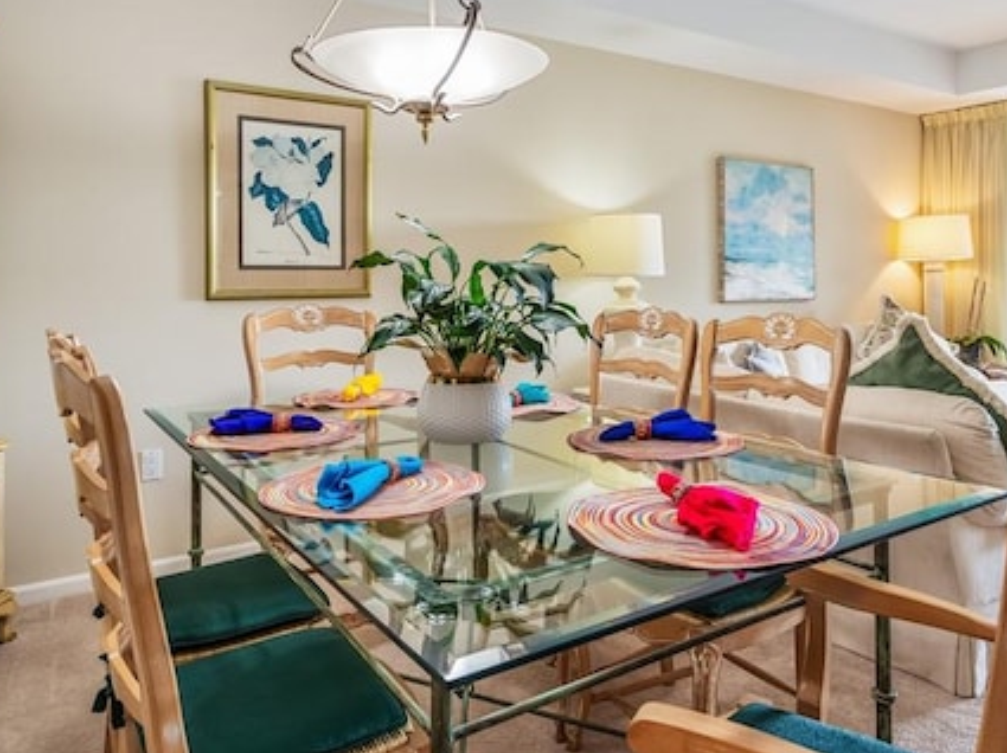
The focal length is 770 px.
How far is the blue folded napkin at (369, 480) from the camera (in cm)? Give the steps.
Edge pixels: (317, 476), (422, 470)
Physical size ≈ 16.6 cm
Apparent size = √((422 − 317)² + (476 − 470)²) = 105 px
Depth = focal length × physical size / apparent size = 770 × 16.6 / 105 = 121.7 cm
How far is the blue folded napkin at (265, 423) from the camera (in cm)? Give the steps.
Edge pixels: (208, 423), (323, 423)
Physical size ≈ 25.7 cm
Apparent size = 323 − 208 = 115 px
Depth = focal length × physical size / apparent size = 770 × 25.7 / 115 = 172.1 cm
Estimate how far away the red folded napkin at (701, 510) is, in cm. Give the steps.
Edge pixels: (656, 487), (757, 519)
Physical size ≈ 14.6 cm
Apparent size = √((757 − 656)² + (519 − 487)²) = 106 px
Depth = focal length × physical size / apparent size = 770 × 14.6 / 106 = 106.1 cm
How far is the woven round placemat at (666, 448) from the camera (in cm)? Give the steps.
Edge pixels: (567, 443), (739, 450)
Physical size ≈ 37.1 cm
Apparent size = √((739 − 567)² + (450 − 443)²) = 172 px
Depth = focal length × physical size / apparent size = 770 × 37.1 / 172 = 166.1 cm
